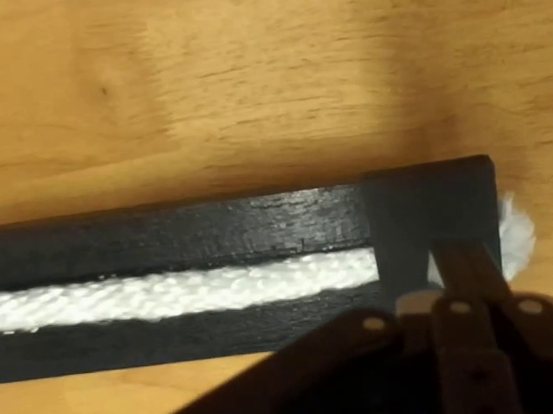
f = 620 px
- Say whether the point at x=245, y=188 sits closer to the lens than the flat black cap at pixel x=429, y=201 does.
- no
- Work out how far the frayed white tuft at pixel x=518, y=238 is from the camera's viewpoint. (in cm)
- 22.9 centimeters
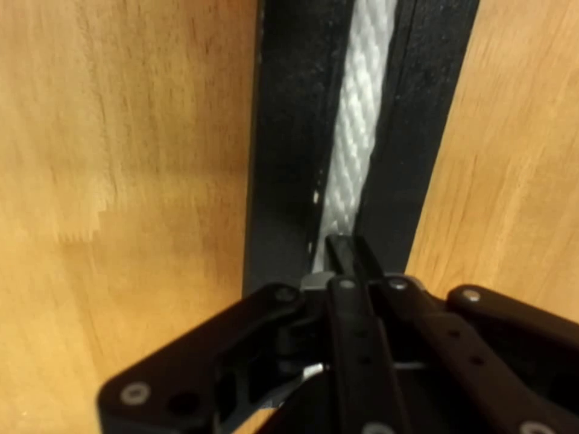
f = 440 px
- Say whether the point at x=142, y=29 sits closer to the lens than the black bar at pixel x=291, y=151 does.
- no
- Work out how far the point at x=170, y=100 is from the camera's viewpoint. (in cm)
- 19.1 centimeters
